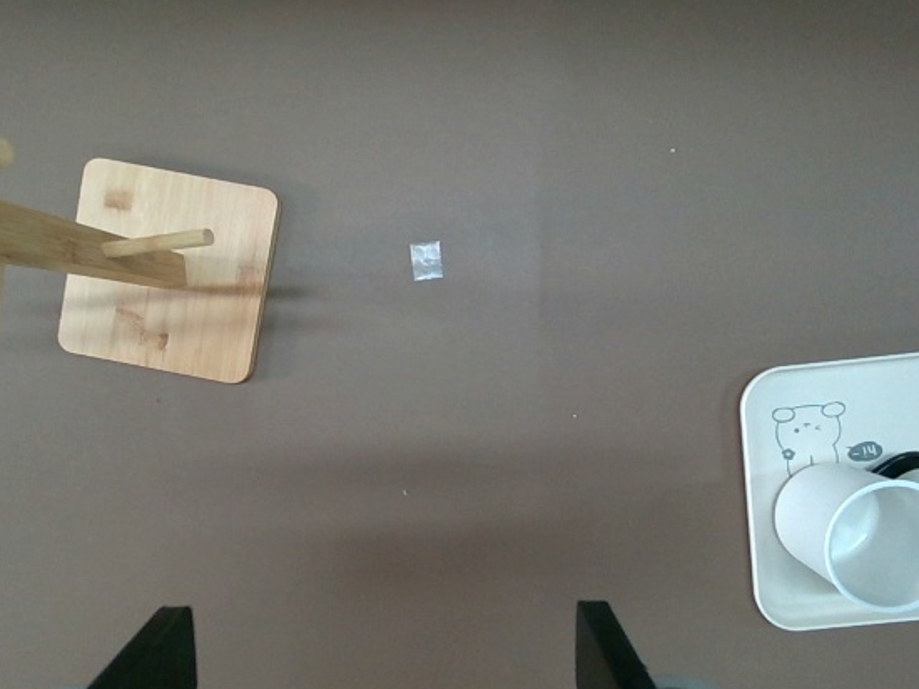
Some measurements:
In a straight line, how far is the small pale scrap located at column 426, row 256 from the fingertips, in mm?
391
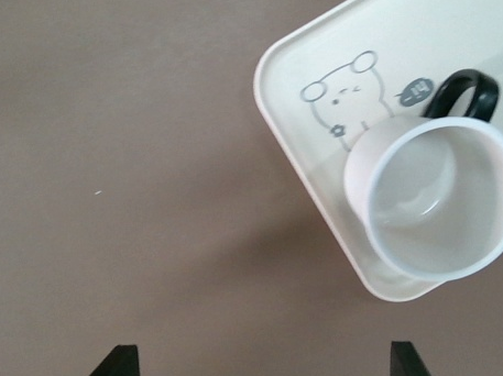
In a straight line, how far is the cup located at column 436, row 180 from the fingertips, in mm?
212
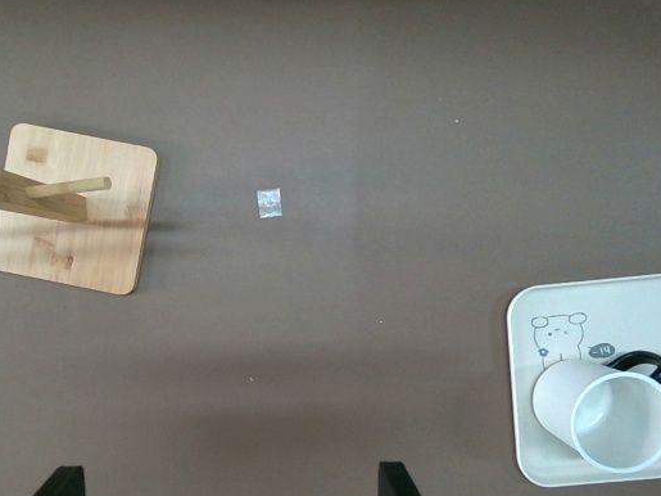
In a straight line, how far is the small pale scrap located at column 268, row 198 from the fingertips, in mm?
398
